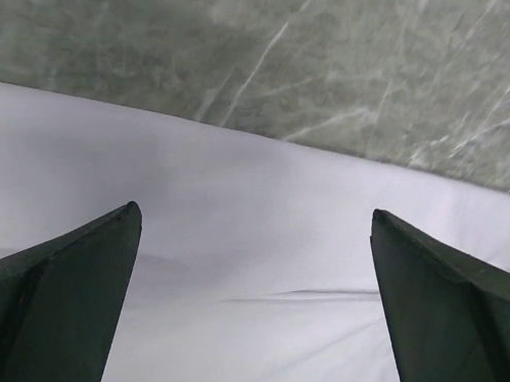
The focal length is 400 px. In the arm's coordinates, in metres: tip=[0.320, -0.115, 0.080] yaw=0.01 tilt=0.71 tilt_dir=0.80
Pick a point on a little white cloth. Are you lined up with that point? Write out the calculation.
Little white cloth: pixel (252, 312)
Where the gripper would land if lowered vertically: (191, 159)
Gap right in the picture ≈ 0.036 m
Gap up in the picture ≈ -0.119 m
Picture right, in the arm's axes = (cos(yaw), sin(yaw)) = (cos(0.01), sin(0.01)) = (1.000, 0.010)
Picture up, in the arm's axes = (-sin(yaw), cos(yaw)) = (-0.010, 1.000)
Move = gap right * picture right + gap up * picture up = 0.036 * (1.000, 0.010) + (-0.119) * (-0.010, 1.000) = (0.037, -0.119) m
Target = tip + move = (0.320, -0.115) + (0.037, -0.119) = (0.357, -0.234) m
Distance to move = sqrt(0.037^2 + (-0.119)^2) = 0.125 m
Lined up (within 0.02 m)? 0.125 >= 0.02, so no
